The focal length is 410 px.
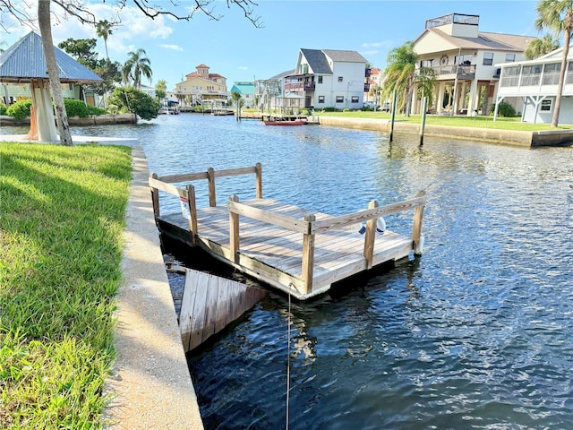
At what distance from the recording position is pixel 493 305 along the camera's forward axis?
6.28 meters

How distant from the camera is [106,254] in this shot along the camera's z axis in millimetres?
4887

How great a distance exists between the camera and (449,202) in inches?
499

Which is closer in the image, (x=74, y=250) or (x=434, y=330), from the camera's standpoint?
(x=74, y=250)

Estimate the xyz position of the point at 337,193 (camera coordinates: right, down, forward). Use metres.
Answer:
(1.76, -0.75, 13.95)

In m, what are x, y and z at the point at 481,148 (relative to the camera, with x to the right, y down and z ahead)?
(12.28, -4.21, 25.67)

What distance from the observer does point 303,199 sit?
1297 centimetres

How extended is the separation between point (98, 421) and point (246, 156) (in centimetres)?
2140

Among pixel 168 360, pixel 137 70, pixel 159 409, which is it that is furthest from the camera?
pixel 137 70

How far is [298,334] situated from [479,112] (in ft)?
153

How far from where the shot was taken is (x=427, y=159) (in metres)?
21.9

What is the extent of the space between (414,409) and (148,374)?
2.69 meters

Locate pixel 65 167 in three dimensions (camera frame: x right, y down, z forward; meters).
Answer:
(-5.16, -1.10, 9.52)

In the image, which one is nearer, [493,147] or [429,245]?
[429,245]

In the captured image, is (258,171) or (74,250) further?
(258,171)

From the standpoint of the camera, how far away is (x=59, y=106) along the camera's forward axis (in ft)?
45.6

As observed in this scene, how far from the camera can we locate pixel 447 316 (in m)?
5.95

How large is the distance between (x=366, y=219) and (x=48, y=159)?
27.2ft

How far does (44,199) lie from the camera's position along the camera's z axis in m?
6.53

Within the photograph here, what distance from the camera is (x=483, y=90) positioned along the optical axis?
44812 millimetres

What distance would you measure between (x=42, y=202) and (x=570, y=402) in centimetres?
740

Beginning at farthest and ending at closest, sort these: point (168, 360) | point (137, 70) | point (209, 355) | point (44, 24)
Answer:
point (137, 70), point (44, 24), point (209, 355), point (168, 360)

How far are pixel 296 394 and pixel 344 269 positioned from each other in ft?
7.99
